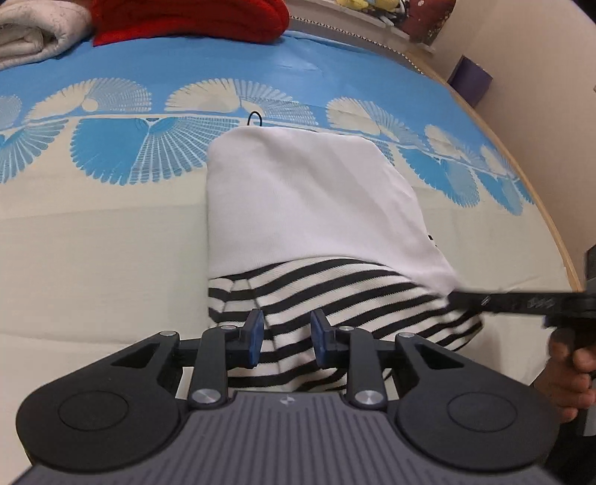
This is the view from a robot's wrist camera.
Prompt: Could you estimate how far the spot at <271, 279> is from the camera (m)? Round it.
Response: 0.20 m

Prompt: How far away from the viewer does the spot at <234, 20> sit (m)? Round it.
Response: 0.55 m

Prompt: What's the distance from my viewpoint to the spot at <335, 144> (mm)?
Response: 250 mm

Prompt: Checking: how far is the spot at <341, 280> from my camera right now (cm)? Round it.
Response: 19 cm

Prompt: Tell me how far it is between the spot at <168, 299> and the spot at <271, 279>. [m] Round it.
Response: 0.11 m

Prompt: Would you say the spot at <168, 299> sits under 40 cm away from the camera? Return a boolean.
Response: true

